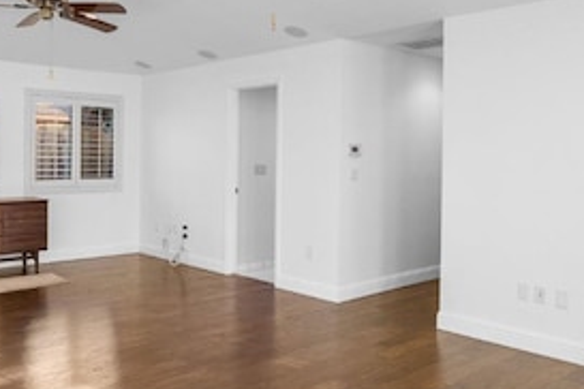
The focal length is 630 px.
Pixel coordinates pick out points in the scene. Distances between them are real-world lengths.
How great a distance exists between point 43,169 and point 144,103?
1.64 metres

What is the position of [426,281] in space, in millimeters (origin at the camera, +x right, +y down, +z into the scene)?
(1474, 934, 7049)

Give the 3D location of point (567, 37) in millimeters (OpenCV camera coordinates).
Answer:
(1936, -1112, 4427)

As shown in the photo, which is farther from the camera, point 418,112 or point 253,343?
point 418,112

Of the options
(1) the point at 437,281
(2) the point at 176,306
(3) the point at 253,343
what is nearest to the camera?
(3) the point at 253,343

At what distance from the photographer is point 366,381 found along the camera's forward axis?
4.03m

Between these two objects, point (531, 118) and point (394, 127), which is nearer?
point (531, 118)

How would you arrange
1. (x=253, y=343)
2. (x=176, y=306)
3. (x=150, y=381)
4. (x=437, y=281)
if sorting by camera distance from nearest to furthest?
(x=150, y=381) → (x=253, y=343) → (x=176, y=306) → (x=437, y=281)

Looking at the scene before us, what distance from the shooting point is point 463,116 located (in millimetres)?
5073

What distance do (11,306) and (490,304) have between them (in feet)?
13.7

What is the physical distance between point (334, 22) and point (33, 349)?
11.9 ft

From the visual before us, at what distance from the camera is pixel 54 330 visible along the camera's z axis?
5.05 m

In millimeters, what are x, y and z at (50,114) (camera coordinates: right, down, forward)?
(-3117, -1045, 8012)

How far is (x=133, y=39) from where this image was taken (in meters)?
6.87

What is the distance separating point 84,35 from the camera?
6.82 m

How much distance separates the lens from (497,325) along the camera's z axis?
4937 mm

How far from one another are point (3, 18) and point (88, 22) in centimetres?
178

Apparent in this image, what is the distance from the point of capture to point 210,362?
4366mm

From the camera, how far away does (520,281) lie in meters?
4.80

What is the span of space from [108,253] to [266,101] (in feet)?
9.98

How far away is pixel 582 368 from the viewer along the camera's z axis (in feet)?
14.3

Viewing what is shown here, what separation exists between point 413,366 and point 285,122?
3.07 meters
